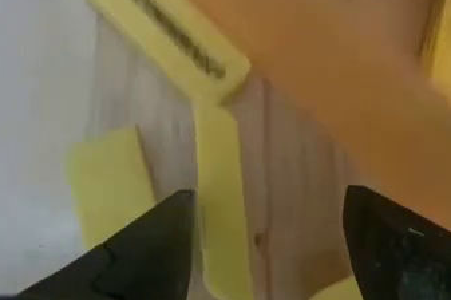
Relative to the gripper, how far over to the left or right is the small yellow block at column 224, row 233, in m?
Close to 0.013 m to the left.
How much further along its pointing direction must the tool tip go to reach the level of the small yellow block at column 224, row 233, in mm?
Estimated 9 mm.
